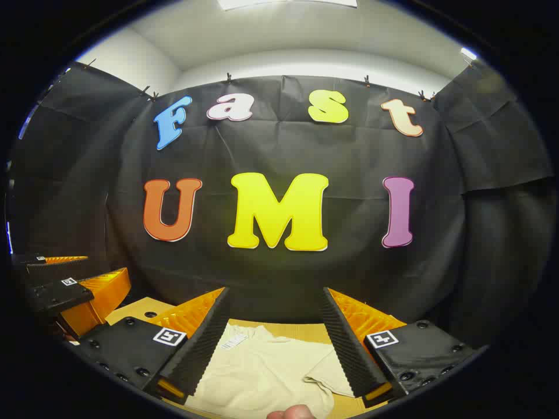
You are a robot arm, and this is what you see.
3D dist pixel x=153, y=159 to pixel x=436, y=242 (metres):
1.39
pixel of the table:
x=305, y=331
